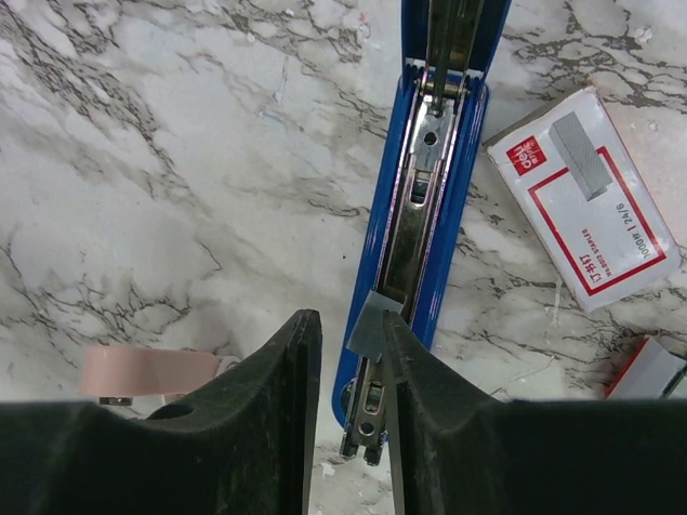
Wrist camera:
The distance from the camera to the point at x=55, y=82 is 20.1 cm.
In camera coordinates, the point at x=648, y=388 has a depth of 16.0 cm.
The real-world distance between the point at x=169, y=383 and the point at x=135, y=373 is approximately 1.7 cm.
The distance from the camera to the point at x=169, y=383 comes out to 16.7 cm.
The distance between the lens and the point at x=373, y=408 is 17.0 cm.
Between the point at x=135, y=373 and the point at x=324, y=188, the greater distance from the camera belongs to the point at x=324, y=188.
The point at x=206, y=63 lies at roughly 18.4 cm from the camera.
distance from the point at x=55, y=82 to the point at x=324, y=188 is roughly 12.3 cm
